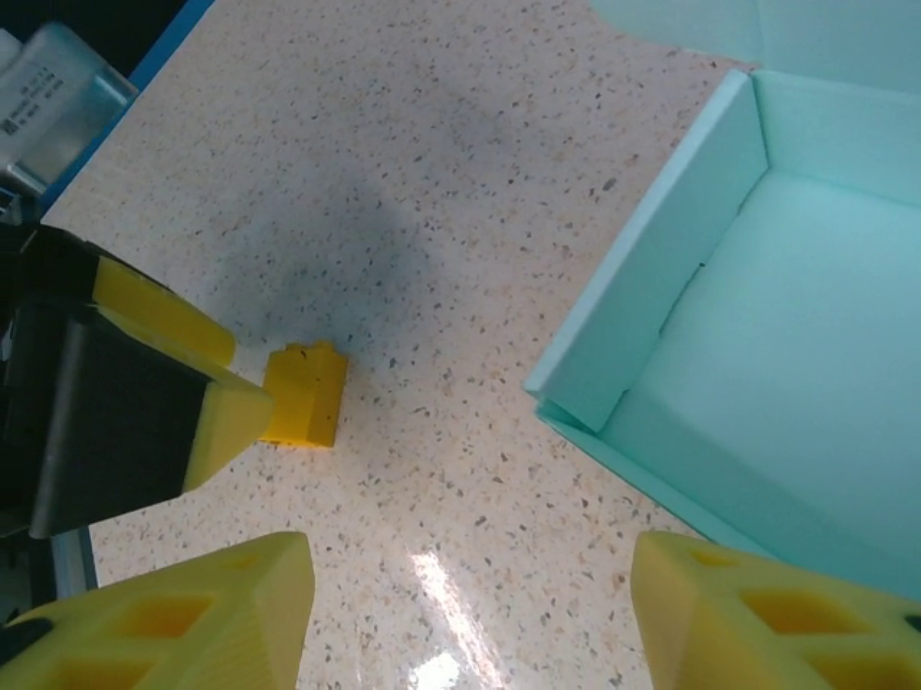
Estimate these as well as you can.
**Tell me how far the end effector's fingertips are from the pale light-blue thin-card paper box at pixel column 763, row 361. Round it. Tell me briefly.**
0.11 metres in a straight line.

